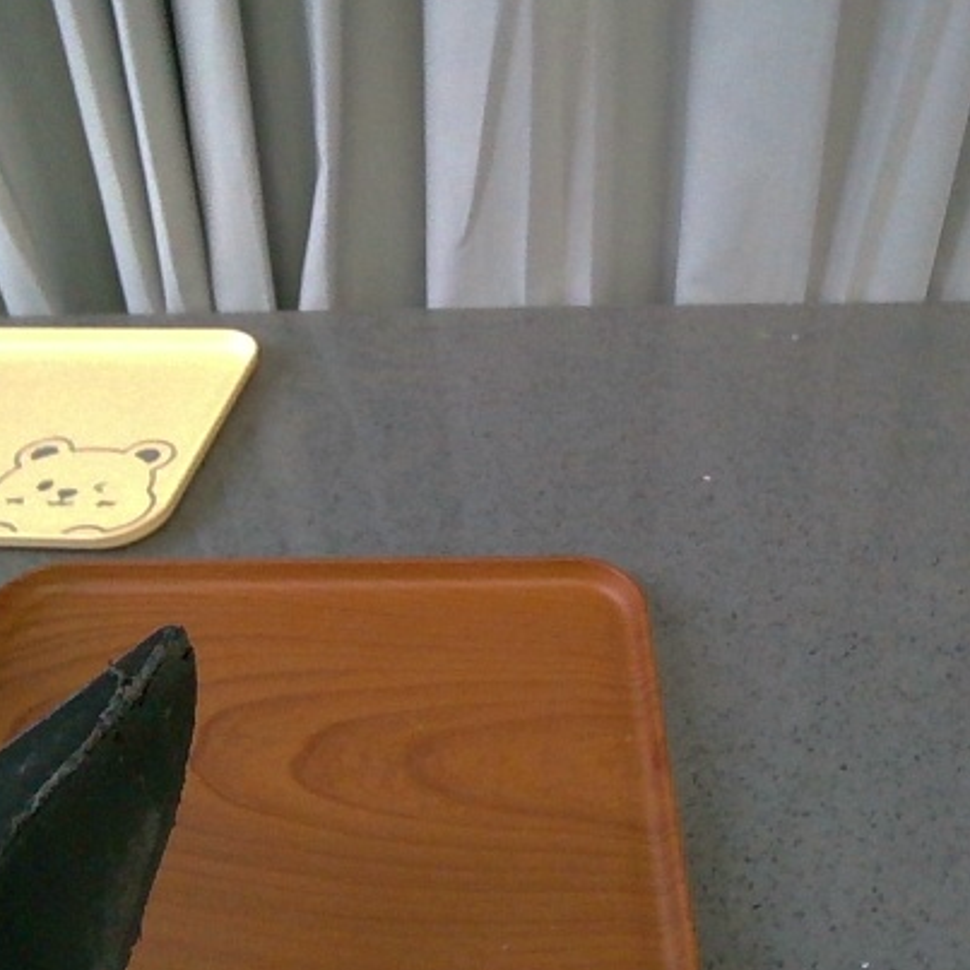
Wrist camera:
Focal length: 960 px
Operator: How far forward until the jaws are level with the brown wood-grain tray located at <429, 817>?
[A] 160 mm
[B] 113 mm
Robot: A
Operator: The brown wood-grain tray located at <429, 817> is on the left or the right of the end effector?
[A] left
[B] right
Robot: A
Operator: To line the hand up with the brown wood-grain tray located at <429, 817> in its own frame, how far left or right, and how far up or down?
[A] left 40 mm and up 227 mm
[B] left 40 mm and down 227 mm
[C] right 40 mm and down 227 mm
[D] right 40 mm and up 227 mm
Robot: B
